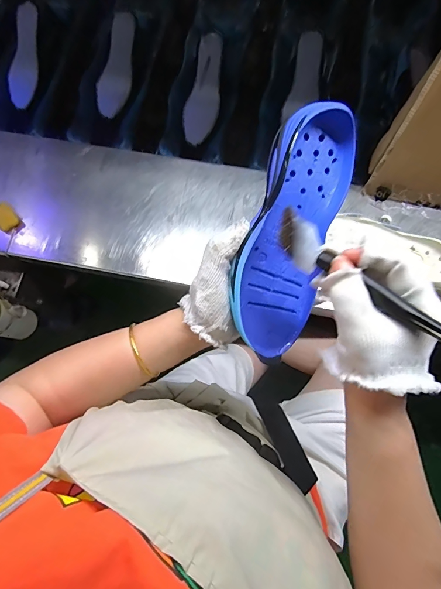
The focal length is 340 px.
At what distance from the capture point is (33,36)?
71.7cm

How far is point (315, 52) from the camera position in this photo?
0.671 m

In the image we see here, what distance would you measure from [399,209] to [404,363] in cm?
45.4

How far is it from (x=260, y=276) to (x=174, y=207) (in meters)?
0.340

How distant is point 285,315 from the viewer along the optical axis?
351 mm

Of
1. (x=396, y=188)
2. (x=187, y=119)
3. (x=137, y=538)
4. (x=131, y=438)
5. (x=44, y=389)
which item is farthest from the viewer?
(x=187, y=119)

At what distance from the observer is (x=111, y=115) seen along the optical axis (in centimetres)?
72.2

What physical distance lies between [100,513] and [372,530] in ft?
0.706

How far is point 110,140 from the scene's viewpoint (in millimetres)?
703

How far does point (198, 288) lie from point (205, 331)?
4.5cm

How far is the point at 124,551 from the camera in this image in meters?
0.168

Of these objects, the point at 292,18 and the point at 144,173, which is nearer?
the point at 144,173

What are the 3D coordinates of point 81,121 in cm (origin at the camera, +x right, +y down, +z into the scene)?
(-29.0, -36.0, 71.2)

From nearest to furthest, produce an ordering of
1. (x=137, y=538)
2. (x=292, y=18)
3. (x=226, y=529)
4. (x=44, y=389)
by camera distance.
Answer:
(x=137, y=538) → (x=226, y=529) → (x=44, y=389) → (x=292, y=18)

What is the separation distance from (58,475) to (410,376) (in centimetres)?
23.3

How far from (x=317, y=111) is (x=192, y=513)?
0.314 m

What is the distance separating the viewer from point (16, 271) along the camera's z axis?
0.664 meters

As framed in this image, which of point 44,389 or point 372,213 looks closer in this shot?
point 44,389

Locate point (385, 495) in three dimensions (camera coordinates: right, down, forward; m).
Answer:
(0.123, 0.150, 0.255)

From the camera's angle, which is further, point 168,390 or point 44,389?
point 168,390

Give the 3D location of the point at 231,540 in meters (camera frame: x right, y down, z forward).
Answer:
(0.006, 0.140, 0.195)

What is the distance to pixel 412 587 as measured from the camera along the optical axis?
246 mm

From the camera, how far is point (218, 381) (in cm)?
61.9
